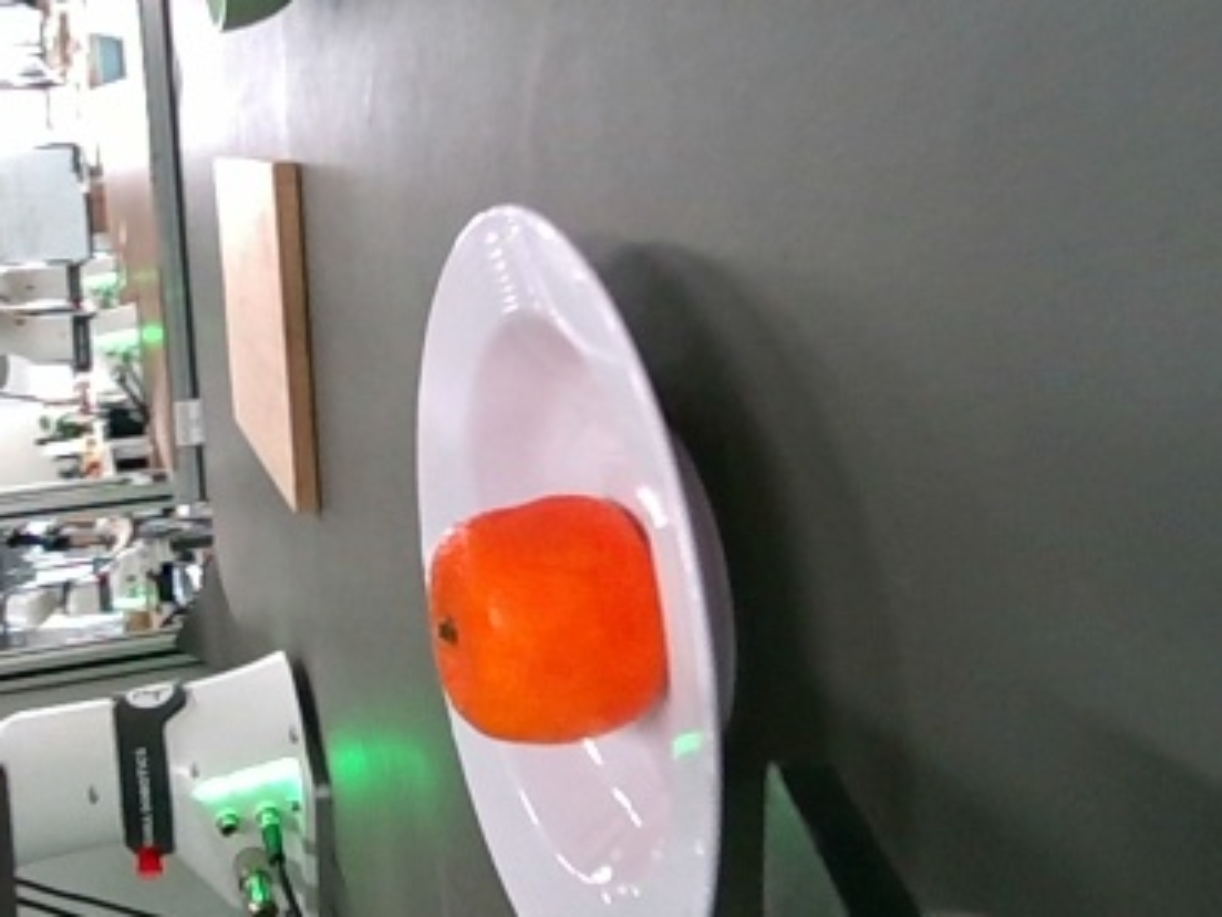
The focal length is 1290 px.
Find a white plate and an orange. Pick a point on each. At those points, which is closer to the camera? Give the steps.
White plate: at (539, 400), depth ≈ 40.2 cm
Orange: at (546, 596), depth ≈ 32.4 cm
Depths: 32.4 < 40.2
Closer: orange
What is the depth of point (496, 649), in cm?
32.7
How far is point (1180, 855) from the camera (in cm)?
18.8
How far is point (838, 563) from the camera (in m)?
0.270
